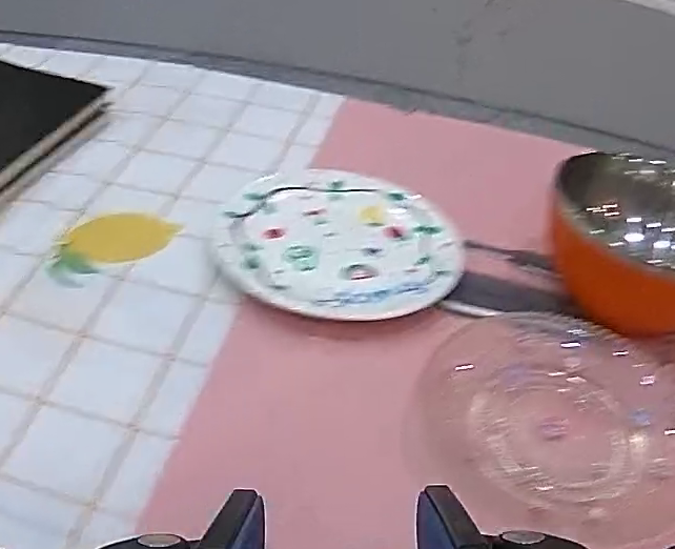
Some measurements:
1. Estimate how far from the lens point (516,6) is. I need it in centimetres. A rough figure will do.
149 centimetres
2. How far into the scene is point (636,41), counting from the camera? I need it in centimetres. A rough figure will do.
148 centimetres
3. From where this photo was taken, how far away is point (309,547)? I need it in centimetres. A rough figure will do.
32 centimetres
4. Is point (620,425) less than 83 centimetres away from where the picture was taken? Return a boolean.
true
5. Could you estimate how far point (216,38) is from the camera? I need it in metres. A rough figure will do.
1.62 metres
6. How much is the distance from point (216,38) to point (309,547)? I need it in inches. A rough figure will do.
57 inches
